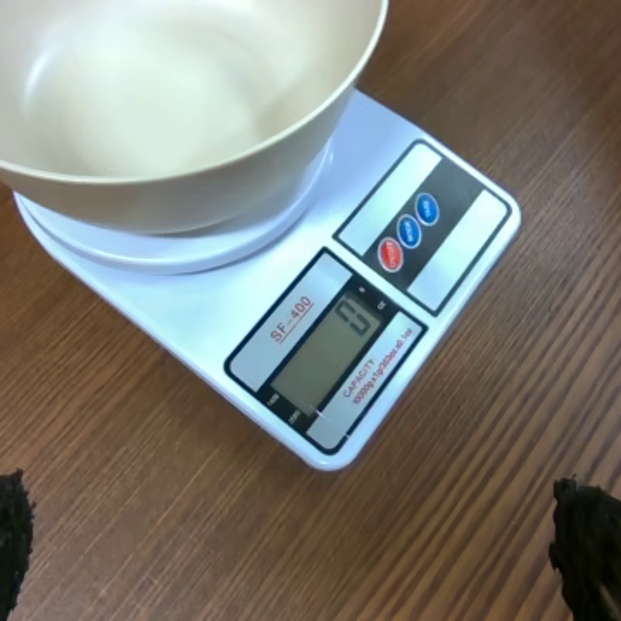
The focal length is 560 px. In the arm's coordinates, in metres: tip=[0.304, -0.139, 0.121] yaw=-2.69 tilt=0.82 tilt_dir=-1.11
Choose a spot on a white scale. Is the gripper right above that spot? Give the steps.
White scale: pixel (304, 299)
Going straight down, the gripper lands at: (300, 520)
Offset right in the image ~ 0.001 m
Offset up in the image ~ 0.084 m
Image right, in the arm's axes = (cos(yaw), sin(yaw)) = (cos(-2.69), sin(-2.69)) = (-0.900, -0.436)
Image up, in the arm's axes = (-sin(yaw), cos(yaw)) = (0.436, -0.900)
Move = offset right * image right + offset up * image up = 0.001 * (-0.900, -0.436) + 0.084 * (0.436, -0.900) = (0.036, -0.076) m
Target = tip + move = (0.304, -0.139) + (0.036, -0.076) = (0.340, -0.215) m
Length of the move = sqrt(0.036**2 + (-0.076)**2) = 0.084 m
Lined up (within 0.02 m)? 0.084 >= 0.02, so no
